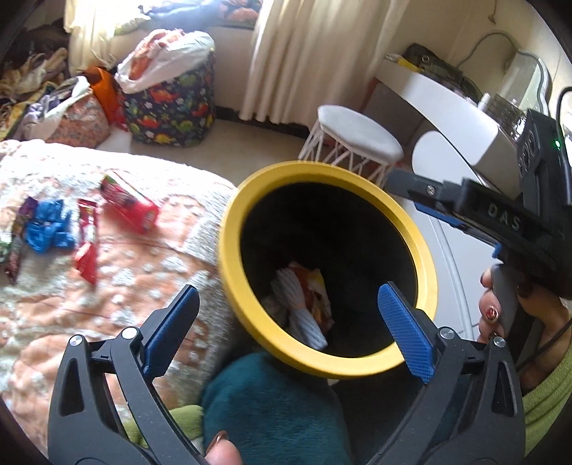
The picture puts the spot at pixel (261, 202) at a depth of 25.2 cm.
The z-distance from the camera to the spot at pixel (271, 191) is 26.2 cm.
The camera is separated from the spot at pixel (334, 284) by 40.1 cm.
Along the optical axis, the spot at pixel (374, 201) is offset behind the spot at pixel (217, 228) by 7.0 cm.
The spot at pixel (191, 59) has a depth from the camera of 67.0 cm.
Looking through the camera, the spot at pixel (112, 199) is about 17.9 cm away.
